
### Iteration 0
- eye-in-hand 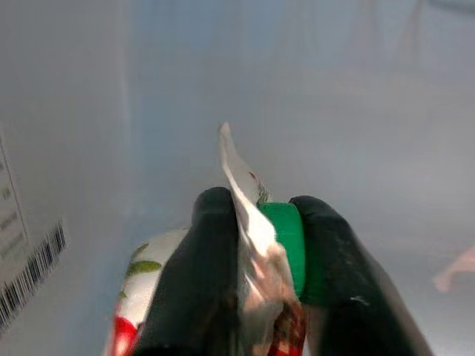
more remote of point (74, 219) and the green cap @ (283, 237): Point (74, 219).
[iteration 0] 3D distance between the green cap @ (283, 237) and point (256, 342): 0.024 meters.

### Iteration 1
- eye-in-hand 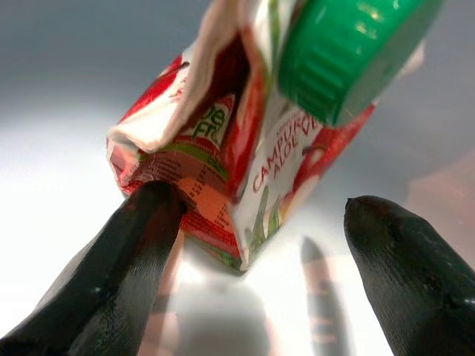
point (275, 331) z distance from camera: 0.112 meters.

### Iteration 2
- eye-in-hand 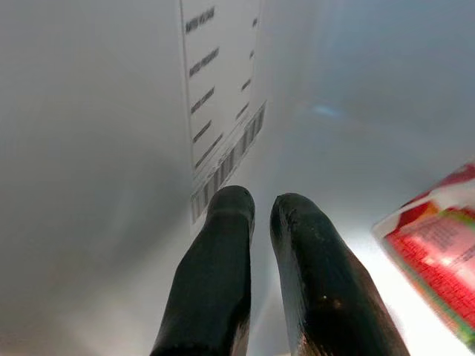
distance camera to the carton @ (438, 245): 0.153 meters.

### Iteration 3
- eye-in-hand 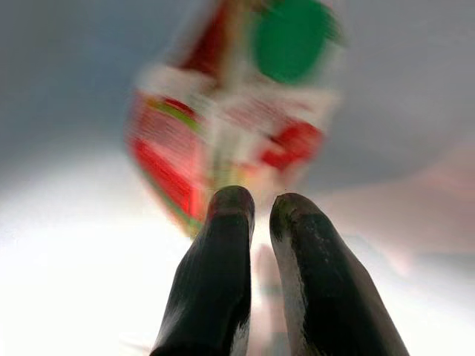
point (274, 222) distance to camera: 0.092 meters.
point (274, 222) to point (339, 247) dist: 0.027 meters.
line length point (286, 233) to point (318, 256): 0.014 meters.
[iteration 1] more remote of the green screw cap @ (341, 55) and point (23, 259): Point (23, 259).
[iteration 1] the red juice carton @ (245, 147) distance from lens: 0.066 meters.

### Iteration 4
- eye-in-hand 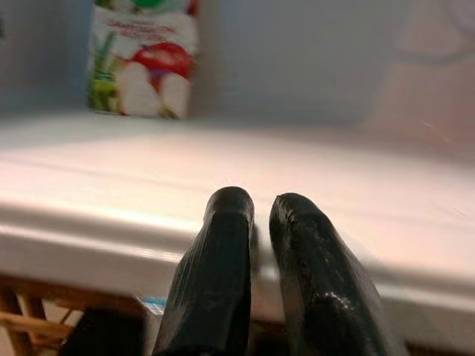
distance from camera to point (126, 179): 0.130 meters.
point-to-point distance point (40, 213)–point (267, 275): 0.082 meters.
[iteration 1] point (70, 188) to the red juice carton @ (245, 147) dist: 0.080 meters.
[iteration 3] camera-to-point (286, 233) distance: 0.078 meters.
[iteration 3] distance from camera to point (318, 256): 0.064 meters.
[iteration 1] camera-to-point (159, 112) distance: 0.077 meters.
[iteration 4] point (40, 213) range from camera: 0.106 meters.
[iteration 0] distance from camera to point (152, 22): 0.156 meters.
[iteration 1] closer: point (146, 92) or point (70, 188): Point (146, 92).
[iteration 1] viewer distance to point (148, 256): 0.072 meters.
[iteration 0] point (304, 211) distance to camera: 0.078 meters.
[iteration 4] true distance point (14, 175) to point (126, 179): 0.044 meters.
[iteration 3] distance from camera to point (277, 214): 0.088 meters.
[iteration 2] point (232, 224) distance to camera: 0.077 meters.
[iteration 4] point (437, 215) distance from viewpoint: 0.131 meters.
